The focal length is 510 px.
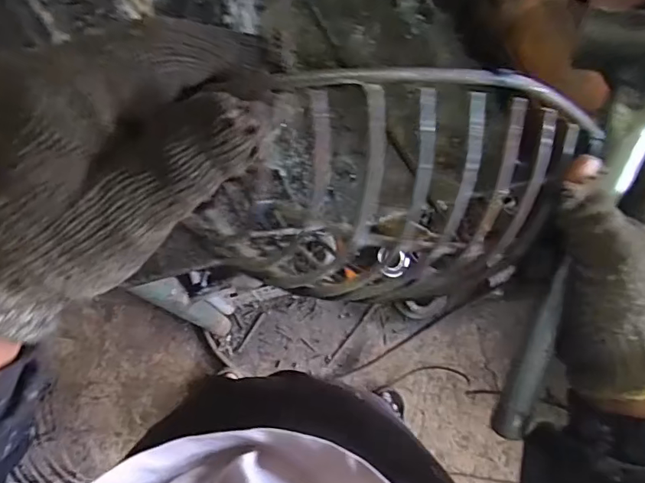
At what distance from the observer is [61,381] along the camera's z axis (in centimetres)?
124.1

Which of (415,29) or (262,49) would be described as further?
(415,29)

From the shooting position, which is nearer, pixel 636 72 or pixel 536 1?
pixel 636 72

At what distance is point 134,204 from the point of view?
0.597 ft

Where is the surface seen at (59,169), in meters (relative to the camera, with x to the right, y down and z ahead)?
(-0.090, -0.024, 0.179)

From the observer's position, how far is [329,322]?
1.295 meters

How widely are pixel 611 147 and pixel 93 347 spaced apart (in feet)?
4.186

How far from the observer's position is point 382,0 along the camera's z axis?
49.4cm

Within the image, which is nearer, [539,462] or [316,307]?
[539,462]

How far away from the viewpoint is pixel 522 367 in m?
0.302

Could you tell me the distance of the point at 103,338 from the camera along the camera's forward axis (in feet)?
4.166

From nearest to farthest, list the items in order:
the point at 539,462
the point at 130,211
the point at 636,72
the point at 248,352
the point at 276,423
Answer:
the point at 130,211 < the point at 636,72 < the point at 539,462 < the point at 276,423 < the point at 248,352

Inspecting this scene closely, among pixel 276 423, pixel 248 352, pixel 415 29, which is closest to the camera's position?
pixel 276 423

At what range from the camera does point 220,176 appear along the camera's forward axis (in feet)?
0.618

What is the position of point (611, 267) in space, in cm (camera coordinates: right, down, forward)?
(13.8, 1.3, 23.7)

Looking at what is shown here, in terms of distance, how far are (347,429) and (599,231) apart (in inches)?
7.77

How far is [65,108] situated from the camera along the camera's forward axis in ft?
0.579

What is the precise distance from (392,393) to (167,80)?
45.59 inches

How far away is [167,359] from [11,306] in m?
1.146

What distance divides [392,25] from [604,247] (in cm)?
33.2

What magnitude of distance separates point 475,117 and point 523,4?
0.871 ft

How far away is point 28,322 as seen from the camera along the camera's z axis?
0.196 meters

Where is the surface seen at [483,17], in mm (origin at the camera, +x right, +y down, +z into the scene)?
(137, -188, 442)
